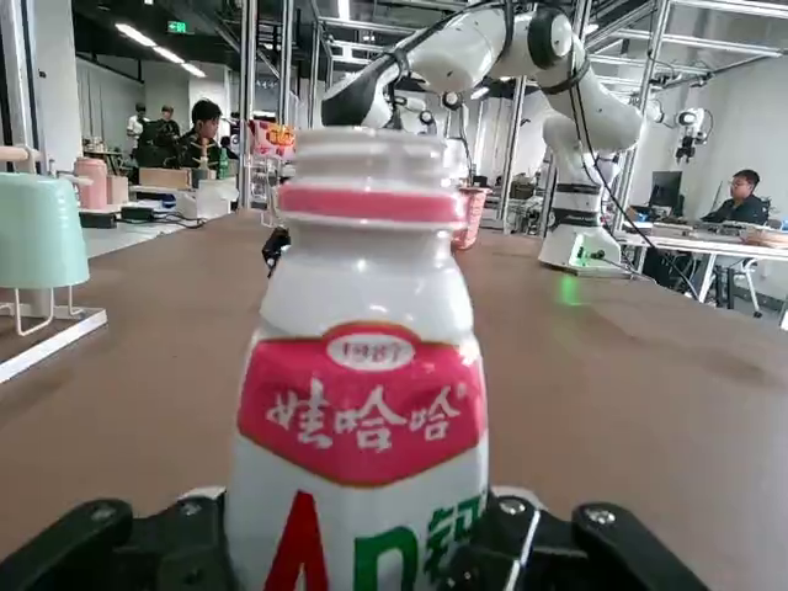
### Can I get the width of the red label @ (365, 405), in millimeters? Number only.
27

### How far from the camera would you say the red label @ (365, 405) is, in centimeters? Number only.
7.9

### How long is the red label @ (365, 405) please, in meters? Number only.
0.045

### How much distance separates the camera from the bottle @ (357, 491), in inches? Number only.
3.1

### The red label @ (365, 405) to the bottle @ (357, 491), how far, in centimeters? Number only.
1.5

